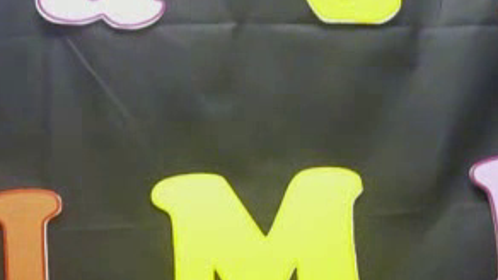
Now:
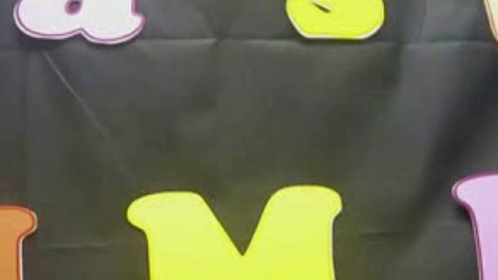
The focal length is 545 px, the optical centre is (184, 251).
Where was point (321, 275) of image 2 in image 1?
[343, 256]
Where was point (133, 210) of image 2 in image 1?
[157, 193]
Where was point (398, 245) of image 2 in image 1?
[418, 226]
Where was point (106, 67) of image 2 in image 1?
[128, 52]
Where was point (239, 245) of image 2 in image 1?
[262, 226]
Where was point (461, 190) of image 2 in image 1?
[479, 172]
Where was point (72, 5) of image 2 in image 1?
out of view
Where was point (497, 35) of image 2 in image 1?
out of view
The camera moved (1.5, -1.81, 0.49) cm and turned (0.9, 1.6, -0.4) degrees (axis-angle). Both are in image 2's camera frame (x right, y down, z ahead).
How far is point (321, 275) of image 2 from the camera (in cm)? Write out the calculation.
In image 1: (343, 256)
Lens distortion: too large to triangulate
Depth by eye ≈ 84.0 cm
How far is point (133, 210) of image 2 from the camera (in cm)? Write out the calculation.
In image 1: (157, 193)
Lens distortion: too large to triangulate
Depth by eye ≈ 83.5 cm
